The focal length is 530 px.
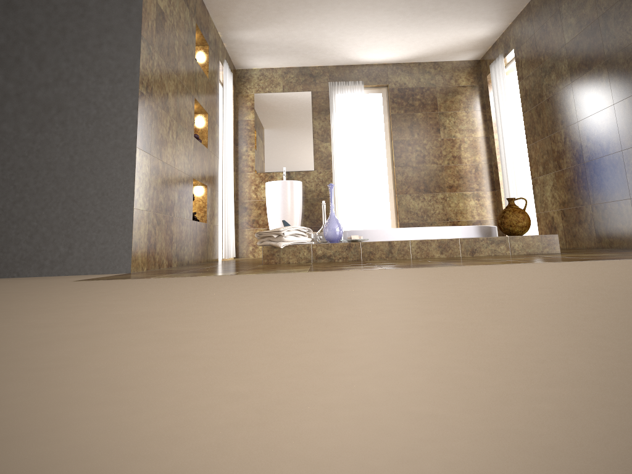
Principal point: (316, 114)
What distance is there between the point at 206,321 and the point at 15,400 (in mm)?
420

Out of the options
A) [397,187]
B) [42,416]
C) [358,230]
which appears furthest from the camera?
[397,187]

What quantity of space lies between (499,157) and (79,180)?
5.21 metres

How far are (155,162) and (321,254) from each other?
126cm

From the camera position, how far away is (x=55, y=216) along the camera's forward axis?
10.0ft

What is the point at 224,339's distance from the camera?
64 centimetres

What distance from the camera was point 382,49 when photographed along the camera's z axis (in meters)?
6.77

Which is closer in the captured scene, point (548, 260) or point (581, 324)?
point (581, 324)

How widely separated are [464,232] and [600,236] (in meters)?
1.34

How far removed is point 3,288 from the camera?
1945mm

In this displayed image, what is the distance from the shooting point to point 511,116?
6820 mm

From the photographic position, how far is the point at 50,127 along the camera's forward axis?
125 inches

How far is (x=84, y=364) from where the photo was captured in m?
0.53

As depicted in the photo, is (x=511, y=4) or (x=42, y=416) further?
(x=511, y=4)

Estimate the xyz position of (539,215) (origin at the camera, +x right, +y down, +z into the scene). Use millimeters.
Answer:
(2312, 1044, 5528)

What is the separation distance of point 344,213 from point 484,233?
2.94 metres

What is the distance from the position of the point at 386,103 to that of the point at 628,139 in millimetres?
3635

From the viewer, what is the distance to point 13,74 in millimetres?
3260

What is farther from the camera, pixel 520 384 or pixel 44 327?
pixel 44 327

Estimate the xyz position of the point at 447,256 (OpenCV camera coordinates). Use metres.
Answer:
(0.88, 0.95, 3.58)

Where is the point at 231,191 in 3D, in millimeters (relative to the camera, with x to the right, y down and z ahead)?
(-989, 907, 6260)

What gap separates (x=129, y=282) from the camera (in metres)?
2.03

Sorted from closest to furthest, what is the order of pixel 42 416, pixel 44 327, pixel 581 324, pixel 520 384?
1. pixel 42 416
2. pixel 520 384
3. pixel 581 324
4. pixel 44 327
